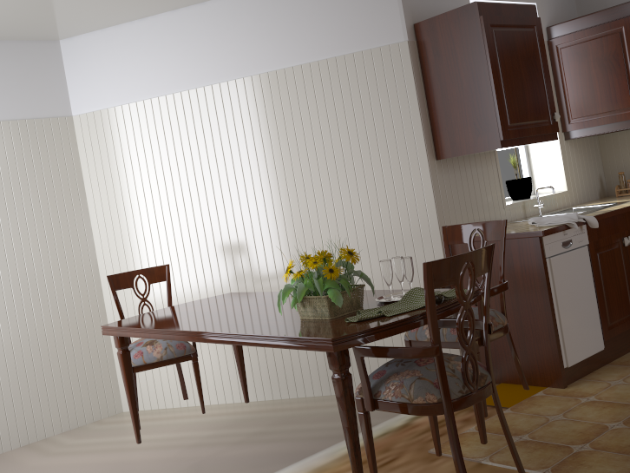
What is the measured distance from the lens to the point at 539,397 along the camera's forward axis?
3.89 m

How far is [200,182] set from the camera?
185 inches

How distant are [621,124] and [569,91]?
1.36 feet

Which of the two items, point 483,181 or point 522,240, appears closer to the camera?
point 522,240

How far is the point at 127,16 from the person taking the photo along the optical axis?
4.61 metres

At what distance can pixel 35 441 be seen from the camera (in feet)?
15.1

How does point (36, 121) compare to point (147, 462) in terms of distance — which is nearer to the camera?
point (147, 462)

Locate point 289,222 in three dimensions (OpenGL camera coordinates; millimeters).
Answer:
(-153, 84, -4556)

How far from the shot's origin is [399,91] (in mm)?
4300

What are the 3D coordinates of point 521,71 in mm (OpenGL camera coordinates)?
(1120, 894, -4162)

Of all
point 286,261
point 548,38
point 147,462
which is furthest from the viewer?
point 548,38

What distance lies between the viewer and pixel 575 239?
13.6 ft

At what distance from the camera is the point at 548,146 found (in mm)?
5254

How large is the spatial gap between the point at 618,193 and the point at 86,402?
381cm

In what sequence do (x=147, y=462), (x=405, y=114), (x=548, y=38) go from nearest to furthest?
(x=147, y=462) → (x=405, y=114) → (x=548, y=38)

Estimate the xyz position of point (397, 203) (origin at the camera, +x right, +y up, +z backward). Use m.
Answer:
(0.46, 0.19, -4.37)

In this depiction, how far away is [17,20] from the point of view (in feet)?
14.0

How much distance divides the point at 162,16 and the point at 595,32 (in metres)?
2.76

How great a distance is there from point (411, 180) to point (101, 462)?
2.25m

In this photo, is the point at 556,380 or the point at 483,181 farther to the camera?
the point at 483,181

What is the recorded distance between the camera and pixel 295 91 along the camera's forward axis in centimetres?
447

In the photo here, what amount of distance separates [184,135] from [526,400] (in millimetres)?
2475

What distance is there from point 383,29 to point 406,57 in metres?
0.21
